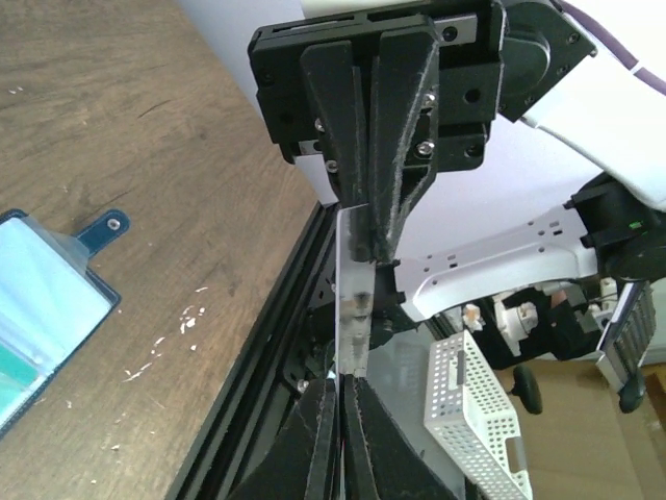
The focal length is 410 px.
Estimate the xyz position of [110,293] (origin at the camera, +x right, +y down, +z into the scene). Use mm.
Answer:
(-190, 33, 339)

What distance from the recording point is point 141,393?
33.3cm

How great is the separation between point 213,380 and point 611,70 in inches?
15.73

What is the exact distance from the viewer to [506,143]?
664 mm

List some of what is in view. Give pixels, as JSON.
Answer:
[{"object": "white perforated basket", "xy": [479, 418]}]

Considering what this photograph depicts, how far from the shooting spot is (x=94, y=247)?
33.4 cm

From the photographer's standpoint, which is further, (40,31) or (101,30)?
(101,30)

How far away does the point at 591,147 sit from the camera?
285 millimetres

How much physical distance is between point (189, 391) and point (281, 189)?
0.351 meters

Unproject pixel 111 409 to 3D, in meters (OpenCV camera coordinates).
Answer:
(-0.173, 0.119, 0.309)

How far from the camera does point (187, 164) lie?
0.482 meters

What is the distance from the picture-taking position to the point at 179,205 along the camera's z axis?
0.448 metres

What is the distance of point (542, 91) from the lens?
0.798 feet

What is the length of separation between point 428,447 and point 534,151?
52.5cm

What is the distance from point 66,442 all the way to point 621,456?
3487 mm

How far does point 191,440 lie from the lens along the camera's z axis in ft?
1.159

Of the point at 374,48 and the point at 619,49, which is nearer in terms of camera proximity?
the point at 374,48

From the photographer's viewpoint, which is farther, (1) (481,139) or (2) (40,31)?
(2) (40,31)
